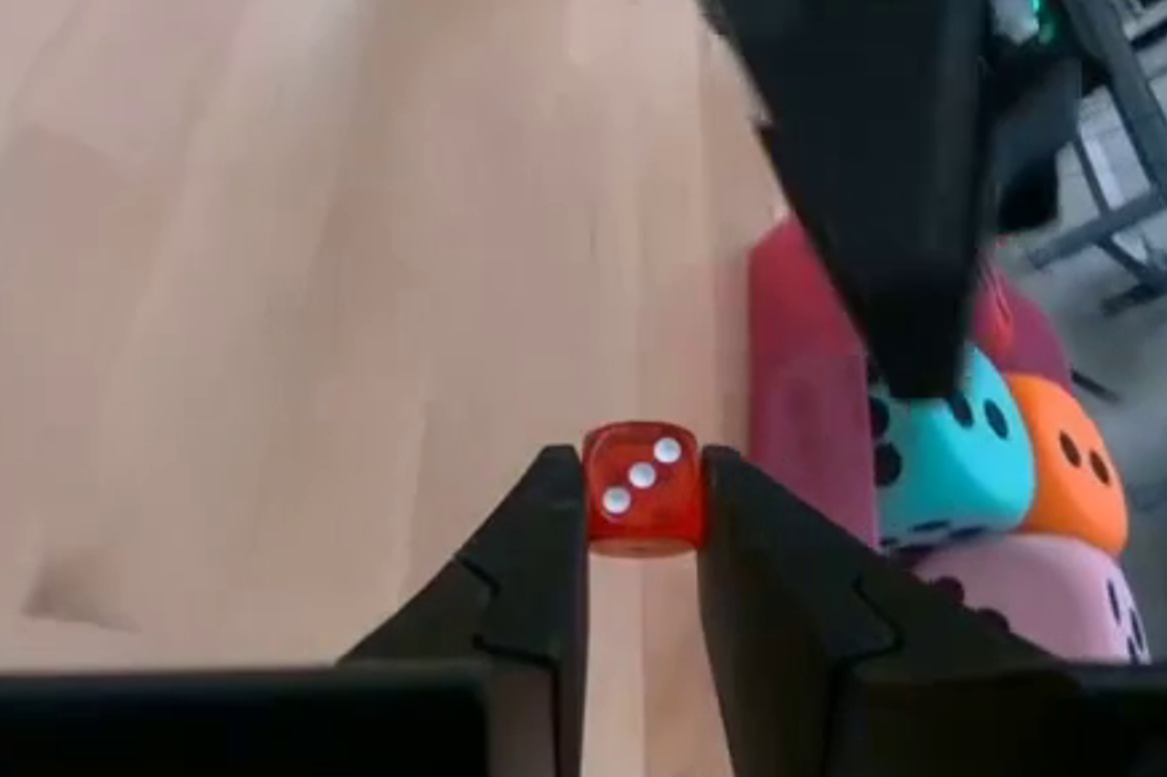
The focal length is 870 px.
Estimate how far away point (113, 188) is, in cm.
25.2
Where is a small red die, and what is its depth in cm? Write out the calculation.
Pixel: (636, 452)
Endpoints: (638, 423), (651, 554)
Size in the image = sqrt((651 - 638)**2 + (554 - 423)**2) = 132 px
Physical size ~ 1.5 cm
Depth = focal length * physical size / size in the image = 870 * 1.5 / 132 = 9.9 cm
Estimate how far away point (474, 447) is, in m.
0.292
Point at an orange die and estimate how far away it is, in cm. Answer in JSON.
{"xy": [1077, 505], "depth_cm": 36.5}
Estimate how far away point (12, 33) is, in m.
0.253
